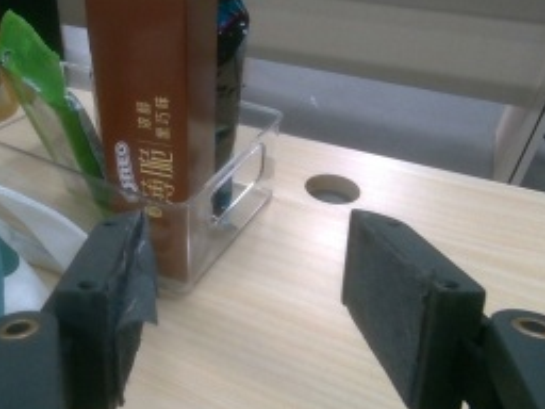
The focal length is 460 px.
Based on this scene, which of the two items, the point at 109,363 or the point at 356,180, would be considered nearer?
the point at 109,363

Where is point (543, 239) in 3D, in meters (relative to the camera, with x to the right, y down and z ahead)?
(0.213, 0.028, 0.402)

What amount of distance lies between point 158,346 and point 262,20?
147.1 centimetres

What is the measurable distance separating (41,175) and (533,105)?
1490 mm

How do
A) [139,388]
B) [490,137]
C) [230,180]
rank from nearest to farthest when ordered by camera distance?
[139,388], [230,180], [490,137]

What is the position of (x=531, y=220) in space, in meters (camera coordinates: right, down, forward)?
(0.214, 0.014, 0.423)

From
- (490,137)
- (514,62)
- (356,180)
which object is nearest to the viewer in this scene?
(356,180)

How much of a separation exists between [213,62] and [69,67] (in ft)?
0.827

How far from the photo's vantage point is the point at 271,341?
0.938 feet

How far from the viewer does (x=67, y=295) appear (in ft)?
0.219

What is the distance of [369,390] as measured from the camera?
267 mm

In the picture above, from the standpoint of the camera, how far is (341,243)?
370 millimetres

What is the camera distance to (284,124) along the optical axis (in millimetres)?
1994

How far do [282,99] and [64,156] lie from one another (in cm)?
196.0

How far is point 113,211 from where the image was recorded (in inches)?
11.35

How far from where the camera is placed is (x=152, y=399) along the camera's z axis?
24.4cm

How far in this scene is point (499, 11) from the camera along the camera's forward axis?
1358 mm

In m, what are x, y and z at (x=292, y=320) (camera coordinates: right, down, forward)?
(0.012, 0.075, 0.302)

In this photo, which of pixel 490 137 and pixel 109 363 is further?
pixel 490 137

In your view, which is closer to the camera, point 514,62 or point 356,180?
point 356,180

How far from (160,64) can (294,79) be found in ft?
7.366

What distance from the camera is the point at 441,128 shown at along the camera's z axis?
2066mm

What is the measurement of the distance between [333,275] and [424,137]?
5.835 feet
